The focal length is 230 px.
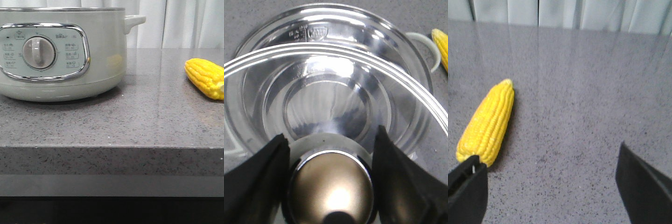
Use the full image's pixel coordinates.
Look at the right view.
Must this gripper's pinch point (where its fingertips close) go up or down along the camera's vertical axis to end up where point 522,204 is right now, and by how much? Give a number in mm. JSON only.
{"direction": "down", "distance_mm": 79}

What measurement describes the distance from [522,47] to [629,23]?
1.057 ft

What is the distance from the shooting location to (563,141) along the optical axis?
1.138 feet

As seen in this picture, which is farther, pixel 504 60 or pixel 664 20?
pixel 664 20

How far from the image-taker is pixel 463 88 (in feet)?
1.397

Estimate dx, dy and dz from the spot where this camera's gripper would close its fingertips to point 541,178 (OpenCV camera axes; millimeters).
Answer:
(-20, 56, 178)

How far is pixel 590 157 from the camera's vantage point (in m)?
0.327

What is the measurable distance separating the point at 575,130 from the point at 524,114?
90 mm

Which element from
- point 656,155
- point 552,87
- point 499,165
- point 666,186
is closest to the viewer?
point 666,186

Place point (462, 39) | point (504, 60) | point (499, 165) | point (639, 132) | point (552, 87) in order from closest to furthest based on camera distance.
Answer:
point (499, 165)
point (639, 132)
point (552, 87)
point (504, 60)
point (462, 39)

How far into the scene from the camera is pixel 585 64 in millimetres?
526

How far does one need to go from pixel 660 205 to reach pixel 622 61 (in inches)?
19.99

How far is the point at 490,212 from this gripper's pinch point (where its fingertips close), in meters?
0.180

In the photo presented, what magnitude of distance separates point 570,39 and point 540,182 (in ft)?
1.454

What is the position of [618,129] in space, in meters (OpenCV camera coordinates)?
(0.092, 0.028, 0.375)

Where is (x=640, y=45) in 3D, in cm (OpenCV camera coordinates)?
(21.4, -17.8, 62.5)

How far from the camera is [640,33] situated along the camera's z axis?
68.8 centimetres

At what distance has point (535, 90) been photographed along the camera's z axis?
0.438 m

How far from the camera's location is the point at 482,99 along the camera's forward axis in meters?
0.406

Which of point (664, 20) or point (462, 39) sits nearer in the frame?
point (462, 39)

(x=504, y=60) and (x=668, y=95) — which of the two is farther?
(x=504, y=60)

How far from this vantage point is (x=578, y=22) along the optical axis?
2.236ft

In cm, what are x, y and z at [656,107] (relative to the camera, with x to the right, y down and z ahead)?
(17.2, -0.8, 42.5)

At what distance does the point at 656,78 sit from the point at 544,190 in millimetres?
350

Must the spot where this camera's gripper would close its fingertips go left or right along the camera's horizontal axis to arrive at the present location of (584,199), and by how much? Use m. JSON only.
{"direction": "right", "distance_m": 0.033}

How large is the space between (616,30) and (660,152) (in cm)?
45.7

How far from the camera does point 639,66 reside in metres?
0.533
